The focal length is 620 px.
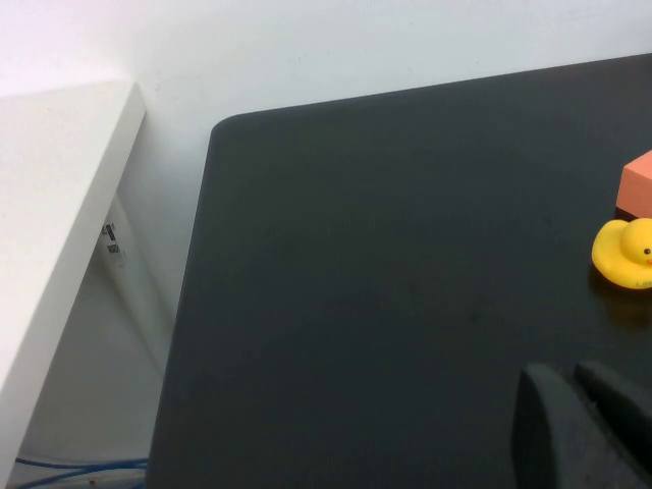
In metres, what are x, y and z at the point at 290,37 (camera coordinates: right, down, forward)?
(-0.041, -0.231, 0.675)

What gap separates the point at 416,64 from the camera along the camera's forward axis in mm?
702

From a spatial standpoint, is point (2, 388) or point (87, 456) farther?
point (87, 456)

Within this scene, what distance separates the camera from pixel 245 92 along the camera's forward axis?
2.339 ft

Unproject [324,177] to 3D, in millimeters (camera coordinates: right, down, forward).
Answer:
(-4, -69, 589)

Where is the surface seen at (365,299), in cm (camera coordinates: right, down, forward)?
(2.7, 3.5, 45.1)

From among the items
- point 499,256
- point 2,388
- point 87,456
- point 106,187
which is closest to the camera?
point 2,388

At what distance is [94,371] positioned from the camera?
99.9cm

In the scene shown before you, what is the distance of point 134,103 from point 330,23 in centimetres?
23.1

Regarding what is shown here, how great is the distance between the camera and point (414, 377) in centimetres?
39.0

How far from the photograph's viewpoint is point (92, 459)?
1158mm

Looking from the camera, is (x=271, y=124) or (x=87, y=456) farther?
(x=87, y=456)

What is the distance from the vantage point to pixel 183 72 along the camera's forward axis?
27.38 inches

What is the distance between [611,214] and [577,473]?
459 mm

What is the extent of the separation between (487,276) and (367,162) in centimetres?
19.7

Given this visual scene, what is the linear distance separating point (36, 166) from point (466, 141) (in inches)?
15.89

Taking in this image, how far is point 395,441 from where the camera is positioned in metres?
0.356

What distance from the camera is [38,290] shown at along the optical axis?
42.5 centimetres

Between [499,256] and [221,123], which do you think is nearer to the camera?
[499,256]

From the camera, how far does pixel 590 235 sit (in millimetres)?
474

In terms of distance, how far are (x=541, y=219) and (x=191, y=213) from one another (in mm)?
477

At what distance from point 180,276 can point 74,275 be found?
41.8 centimetres

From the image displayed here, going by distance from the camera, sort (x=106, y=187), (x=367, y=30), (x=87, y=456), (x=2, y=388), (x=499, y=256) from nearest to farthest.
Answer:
(x=2, y=388) < (x=499, y=256) < (x=106, y=187) < (x=367, y=30) < (x=87, y=456)
